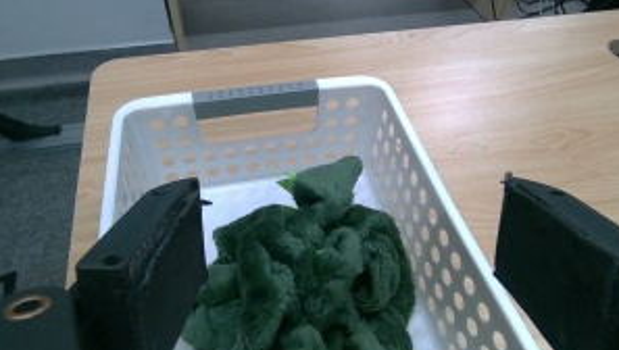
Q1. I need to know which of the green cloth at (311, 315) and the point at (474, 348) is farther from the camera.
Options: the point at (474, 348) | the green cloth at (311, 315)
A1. the point at (474, 348)

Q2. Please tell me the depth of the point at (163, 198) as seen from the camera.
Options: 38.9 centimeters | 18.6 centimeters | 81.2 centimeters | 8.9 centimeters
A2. 8.9 centimeters

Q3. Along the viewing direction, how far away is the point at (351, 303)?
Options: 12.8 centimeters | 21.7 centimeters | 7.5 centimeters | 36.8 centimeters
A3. 21.7 centimeters

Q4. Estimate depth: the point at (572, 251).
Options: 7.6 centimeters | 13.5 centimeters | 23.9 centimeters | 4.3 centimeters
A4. 7.6 centimeters

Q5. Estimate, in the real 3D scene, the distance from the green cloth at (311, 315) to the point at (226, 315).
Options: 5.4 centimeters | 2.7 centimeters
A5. 5.4 centimeters

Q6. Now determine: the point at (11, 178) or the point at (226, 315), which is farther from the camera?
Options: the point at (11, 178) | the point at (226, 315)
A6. the point at (11, 178)

